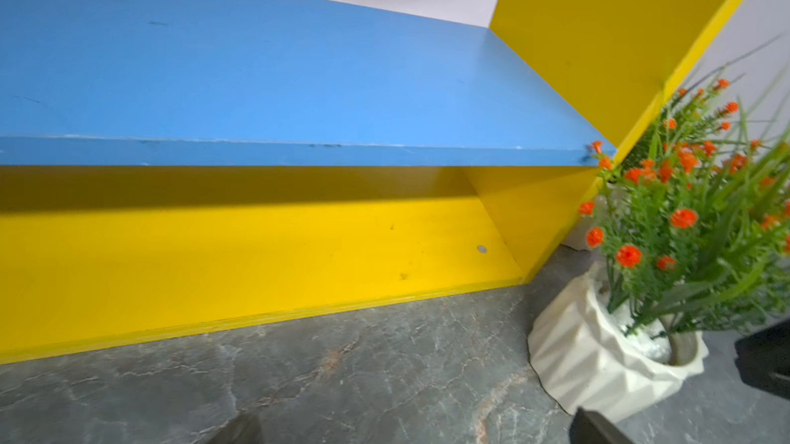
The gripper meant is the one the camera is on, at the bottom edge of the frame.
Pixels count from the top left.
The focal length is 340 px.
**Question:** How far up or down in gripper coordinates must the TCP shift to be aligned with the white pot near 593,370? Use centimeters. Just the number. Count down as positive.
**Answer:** 7.8

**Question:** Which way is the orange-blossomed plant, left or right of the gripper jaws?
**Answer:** right

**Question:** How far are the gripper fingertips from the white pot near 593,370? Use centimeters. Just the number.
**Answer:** 17.1

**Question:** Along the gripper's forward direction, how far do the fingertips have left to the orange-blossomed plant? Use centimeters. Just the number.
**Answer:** 10.7

